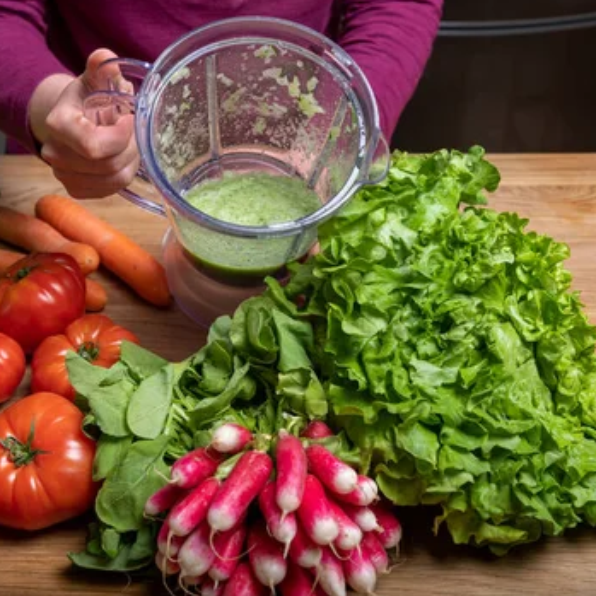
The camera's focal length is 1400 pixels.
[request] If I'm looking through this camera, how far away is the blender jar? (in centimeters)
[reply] 93.8 cm
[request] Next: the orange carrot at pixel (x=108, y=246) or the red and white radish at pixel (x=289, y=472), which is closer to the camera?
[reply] The red and white radish
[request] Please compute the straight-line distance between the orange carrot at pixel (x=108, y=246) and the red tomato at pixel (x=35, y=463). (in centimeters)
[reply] 22.1 cm
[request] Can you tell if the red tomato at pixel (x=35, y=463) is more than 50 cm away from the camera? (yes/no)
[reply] Yes
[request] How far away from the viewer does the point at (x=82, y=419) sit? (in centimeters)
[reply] 83.8 cm
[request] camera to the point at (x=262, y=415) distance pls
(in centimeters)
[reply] 82.8 cm
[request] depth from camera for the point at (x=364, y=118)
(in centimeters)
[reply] 86.4 cm
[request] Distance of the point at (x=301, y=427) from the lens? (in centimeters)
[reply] 81.3 cm
